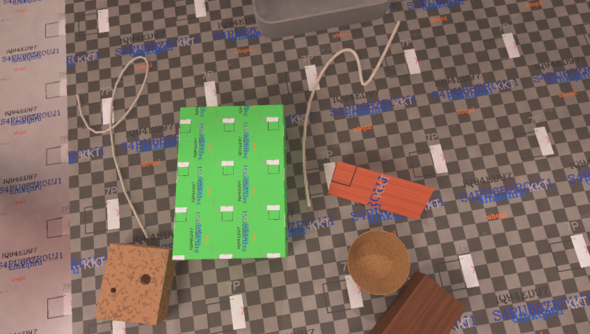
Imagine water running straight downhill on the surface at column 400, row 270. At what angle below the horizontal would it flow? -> 61°
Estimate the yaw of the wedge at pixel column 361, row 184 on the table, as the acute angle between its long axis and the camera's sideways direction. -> 16°
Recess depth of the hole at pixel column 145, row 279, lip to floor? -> 1.1 cm
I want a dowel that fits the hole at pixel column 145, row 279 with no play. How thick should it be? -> 1.4 cm
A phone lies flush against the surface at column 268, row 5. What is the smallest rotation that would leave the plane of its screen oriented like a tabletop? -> 0°
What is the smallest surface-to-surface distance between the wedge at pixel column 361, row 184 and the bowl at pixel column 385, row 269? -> 4.2 cm
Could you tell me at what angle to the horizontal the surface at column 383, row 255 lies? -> 0°
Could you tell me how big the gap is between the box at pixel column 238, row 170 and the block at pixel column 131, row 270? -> 2.2 cm
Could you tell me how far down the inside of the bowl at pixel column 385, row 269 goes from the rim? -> 2.7 cm
